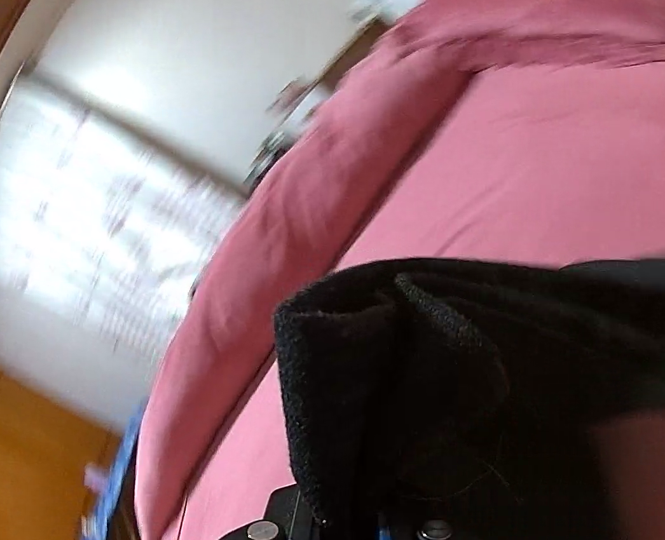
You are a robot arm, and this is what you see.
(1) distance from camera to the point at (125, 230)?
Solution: 2.5 m
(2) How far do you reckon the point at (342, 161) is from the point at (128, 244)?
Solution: 2.3 m
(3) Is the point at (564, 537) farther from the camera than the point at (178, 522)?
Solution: no
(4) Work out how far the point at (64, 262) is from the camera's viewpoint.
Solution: 2.5 m
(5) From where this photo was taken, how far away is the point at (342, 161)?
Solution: 0.8 m
